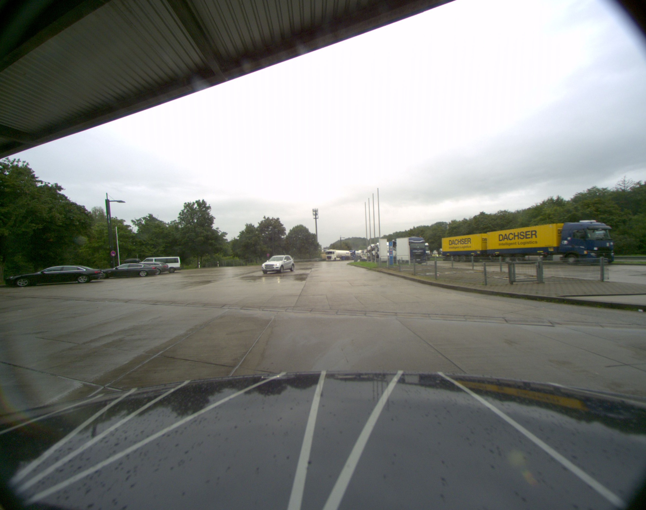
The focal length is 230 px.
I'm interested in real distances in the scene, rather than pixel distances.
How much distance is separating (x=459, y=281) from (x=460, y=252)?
89.8ft

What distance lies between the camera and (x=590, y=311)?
19.0 ft

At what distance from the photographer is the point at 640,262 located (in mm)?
19219

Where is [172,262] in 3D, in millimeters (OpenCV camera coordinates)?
(-18764, 604, 28058)

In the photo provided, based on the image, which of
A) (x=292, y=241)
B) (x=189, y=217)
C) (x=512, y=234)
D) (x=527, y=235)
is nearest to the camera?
(x=527, y=235)

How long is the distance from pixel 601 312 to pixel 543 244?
75.4 ft

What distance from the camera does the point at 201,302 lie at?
27.9 feet

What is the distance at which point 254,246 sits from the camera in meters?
56.3

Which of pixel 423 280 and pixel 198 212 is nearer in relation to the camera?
pixel 423 280

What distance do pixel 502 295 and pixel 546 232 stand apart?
22.2 meters

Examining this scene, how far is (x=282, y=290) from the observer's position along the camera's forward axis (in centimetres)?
1093

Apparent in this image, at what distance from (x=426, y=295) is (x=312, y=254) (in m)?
61.3

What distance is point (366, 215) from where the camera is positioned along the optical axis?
36493mm

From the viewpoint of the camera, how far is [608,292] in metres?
7.37

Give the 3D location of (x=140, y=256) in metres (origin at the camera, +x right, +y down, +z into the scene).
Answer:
(-30.91, -0.23, 38.13)

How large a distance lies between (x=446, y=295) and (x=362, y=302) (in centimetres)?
361

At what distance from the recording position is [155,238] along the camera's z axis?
39.8 m

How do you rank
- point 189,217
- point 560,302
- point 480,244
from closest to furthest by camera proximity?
point 560,302, point 480,244, point 189,217

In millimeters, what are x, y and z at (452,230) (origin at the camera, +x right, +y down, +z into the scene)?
(32149, -6881, 57010)

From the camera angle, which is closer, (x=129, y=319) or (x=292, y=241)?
(x=129, y=319)

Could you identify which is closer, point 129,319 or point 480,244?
point 129,319

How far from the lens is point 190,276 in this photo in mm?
22034

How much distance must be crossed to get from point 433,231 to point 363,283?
62833 millimetres
